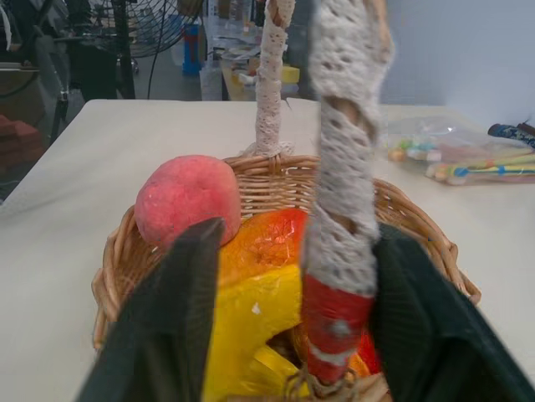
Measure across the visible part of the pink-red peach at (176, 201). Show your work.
Real size ≈ 5.8 cm
Endpoints: (135, 205), (239, 196)
Apparent size = √((239 − 135)² + (205 − 196)²) = 104 px
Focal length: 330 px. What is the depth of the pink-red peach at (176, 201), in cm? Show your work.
Distance from the camera = focal length × real size / apparent size = 330 × 5.8 / 104 = 18.4 cm
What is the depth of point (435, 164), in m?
0.476
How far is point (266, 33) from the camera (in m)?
0.203
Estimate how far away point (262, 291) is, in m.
0.172
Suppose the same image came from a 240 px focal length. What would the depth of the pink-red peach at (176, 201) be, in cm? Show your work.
Distance from the camera = focal length × real size / apparent size = 240 × 5.8 / 104 = 13.4 cm
